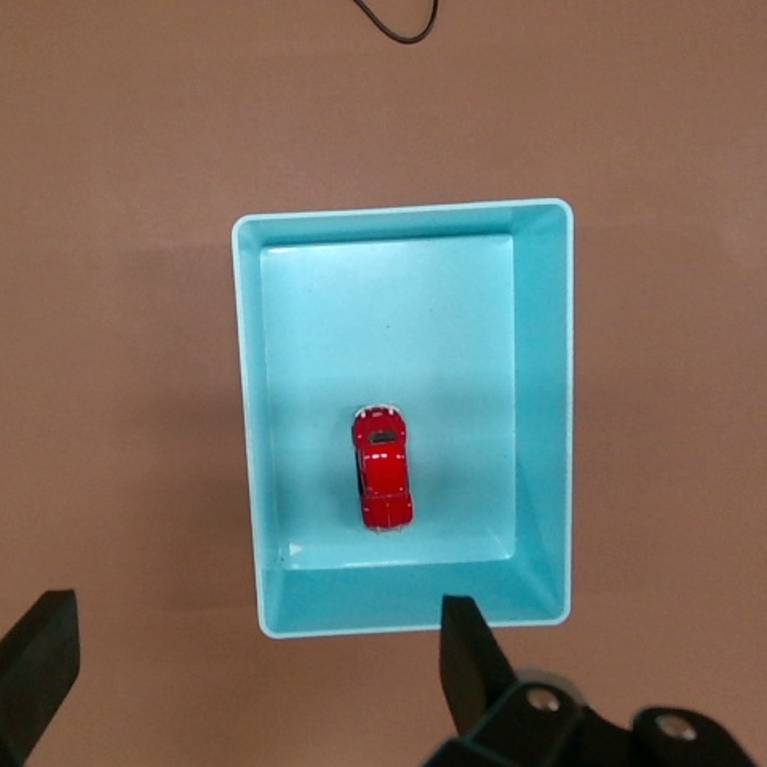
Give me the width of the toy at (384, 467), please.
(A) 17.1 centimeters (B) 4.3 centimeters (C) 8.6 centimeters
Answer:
B
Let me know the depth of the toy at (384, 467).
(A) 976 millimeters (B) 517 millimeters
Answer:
B
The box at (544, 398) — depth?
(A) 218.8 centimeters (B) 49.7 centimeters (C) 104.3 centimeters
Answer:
B
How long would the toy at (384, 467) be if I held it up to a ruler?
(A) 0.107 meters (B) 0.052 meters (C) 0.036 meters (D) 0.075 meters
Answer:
A
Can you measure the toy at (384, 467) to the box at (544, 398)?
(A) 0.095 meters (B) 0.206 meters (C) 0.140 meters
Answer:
C
